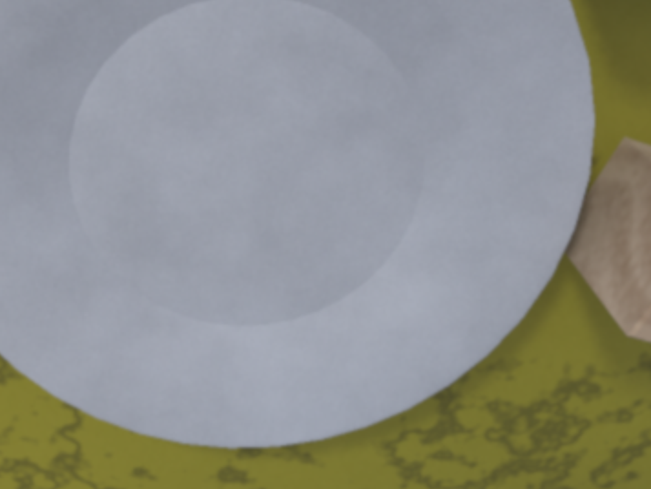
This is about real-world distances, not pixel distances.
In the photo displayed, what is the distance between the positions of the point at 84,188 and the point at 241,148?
0.164 feet

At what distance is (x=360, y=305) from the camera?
24.9cm

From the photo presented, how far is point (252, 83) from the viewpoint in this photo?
20.8cm

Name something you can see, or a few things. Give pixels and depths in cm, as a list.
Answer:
- plate (247, 146): 21.8 cm

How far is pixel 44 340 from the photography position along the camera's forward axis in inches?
8.94

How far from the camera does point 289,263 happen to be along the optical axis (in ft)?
0.787

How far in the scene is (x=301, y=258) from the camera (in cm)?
23.9

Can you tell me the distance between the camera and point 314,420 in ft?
0.837

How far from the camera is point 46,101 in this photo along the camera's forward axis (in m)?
0.199

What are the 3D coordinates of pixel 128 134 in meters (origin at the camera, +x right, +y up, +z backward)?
(-0.058, 0.032, -0.211)

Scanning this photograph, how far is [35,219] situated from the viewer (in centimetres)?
21.5

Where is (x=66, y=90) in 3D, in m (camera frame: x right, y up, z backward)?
(-0.072, 0.043, -0.200)
